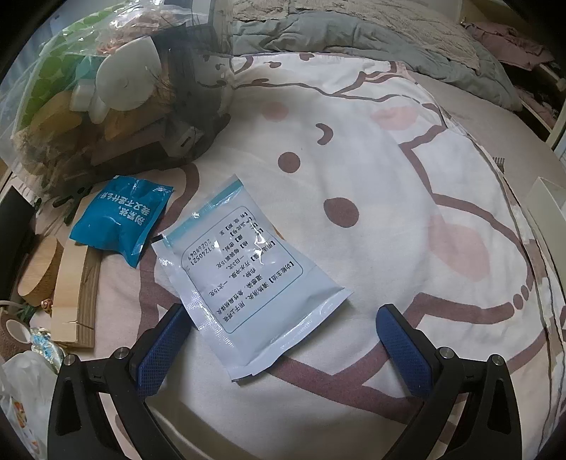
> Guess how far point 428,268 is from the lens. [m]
0.097
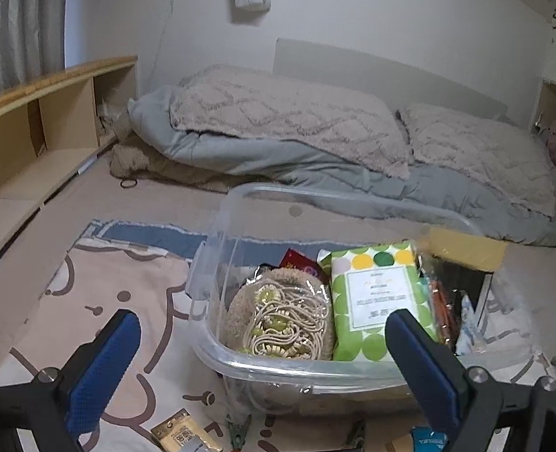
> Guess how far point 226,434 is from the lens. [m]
0.283
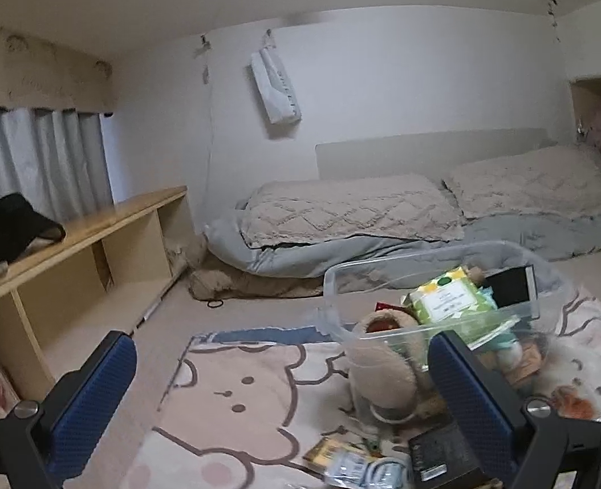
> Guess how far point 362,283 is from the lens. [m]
0.606
